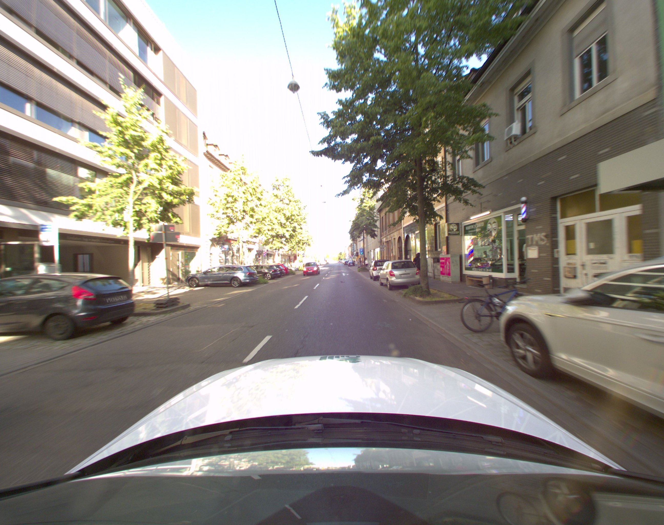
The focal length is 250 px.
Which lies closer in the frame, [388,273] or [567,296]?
[567,296]

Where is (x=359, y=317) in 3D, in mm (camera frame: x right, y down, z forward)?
(612, 1521, 6721)

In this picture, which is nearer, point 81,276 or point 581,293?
point 581,293

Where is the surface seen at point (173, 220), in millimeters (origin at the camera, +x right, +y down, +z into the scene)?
(-6442, -1578, 9826)

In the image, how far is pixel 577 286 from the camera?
8.67 ft

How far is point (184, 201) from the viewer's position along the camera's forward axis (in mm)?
9767

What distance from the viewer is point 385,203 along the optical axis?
1360 cm

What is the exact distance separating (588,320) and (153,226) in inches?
481

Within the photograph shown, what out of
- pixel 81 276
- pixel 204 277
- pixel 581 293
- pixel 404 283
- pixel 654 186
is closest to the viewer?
pixel 581 293

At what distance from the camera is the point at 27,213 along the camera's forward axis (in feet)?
32.5

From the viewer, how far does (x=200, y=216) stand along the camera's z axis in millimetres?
22548

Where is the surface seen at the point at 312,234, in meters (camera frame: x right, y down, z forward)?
(-5.54, -5.92, 56.68)

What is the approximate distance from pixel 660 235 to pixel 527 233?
3.51m

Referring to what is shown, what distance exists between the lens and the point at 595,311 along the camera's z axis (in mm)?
2358

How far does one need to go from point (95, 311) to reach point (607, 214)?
1276 centimetres

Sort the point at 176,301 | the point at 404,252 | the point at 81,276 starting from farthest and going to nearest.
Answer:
1. the point at 404,252
2. the point at 176,301
3. the point at 81,276

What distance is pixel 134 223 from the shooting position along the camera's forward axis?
947 centimetres

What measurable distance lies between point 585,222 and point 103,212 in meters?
15.9

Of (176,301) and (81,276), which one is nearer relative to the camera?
(81,276)

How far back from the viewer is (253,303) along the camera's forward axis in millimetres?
9532

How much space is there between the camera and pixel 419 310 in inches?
294

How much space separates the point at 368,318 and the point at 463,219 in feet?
30.7

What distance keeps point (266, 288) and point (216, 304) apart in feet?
19.6
